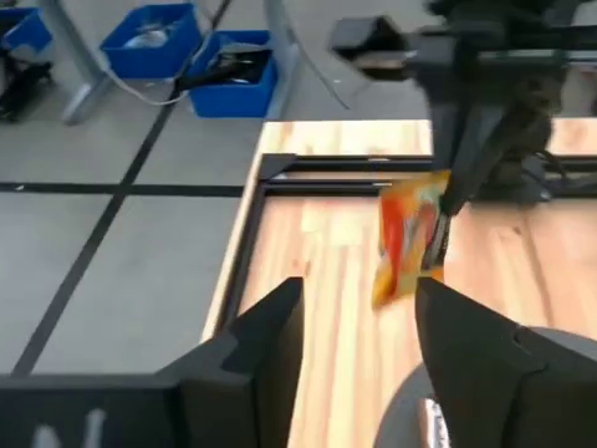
How far is the surface at column 123, row 196 to the surface at column 402, row 376 in cm?
=> 179.6cm
I'd like the distance from the camera to the surface at column 402, row 376. Give it in cm.
=> 45.2cm
Tell which is farther away: the surface at column 173, row 321 or the surface at column 280, row 143.
=> The surface at column 173, row 321
150cm: is the surface at column 83, row 204 farther than that from the camera? Answer yes or no.
=> Yes
What's the camera depth reading for the surface at column 552, row 222 in cm?
=> 54.6cm
For the log: distance between the surface at column 280, row 143 and the surface at column 531, row 61 in cm?
=> 57.5cm
Which is closer to where the photo was taken from, the surface at column 123, row 196 or the surface at column 531, row 61?
=> The surface at column 531, row 61
